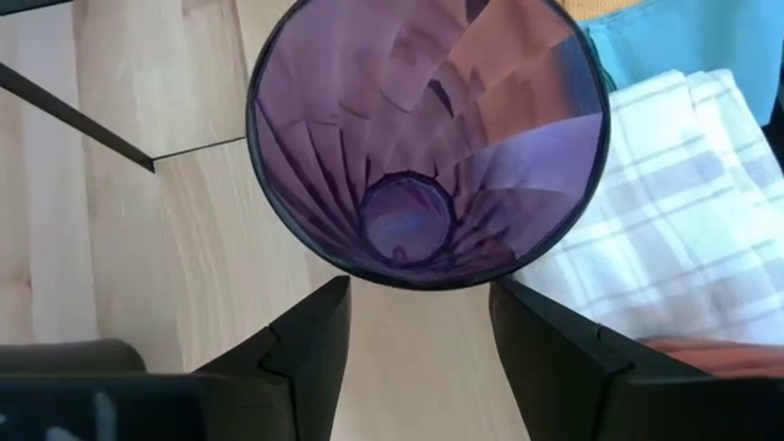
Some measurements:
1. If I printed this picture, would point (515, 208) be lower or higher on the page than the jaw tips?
higher
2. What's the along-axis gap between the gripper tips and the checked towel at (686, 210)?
14.7 centimetres
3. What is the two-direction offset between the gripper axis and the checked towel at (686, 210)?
18.4 centimetres to the right, 2.6 centimetres down
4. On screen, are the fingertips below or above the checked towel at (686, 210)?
below
